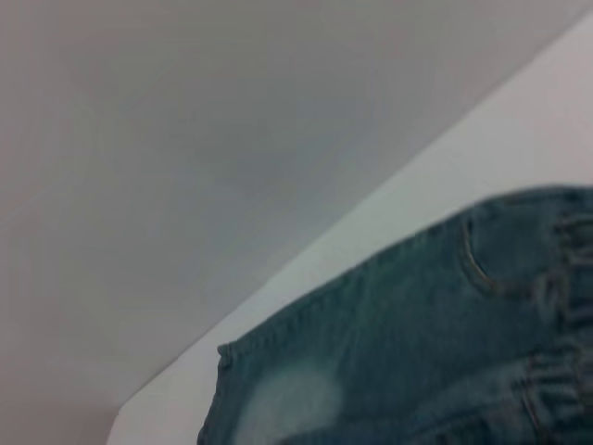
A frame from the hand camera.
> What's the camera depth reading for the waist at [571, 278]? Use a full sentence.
The distance between the lens and the waist at [571, 278] is 11.6 in.
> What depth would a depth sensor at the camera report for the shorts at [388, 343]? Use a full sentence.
The distance from the camera to the shorts at [388, 343] comes out to 16.2 in.
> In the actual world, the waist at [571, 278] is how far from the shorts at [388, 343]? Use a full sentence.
The shorts at [388, 343] lie at a distance from the waist at [571, 278] of about 6.0 in.
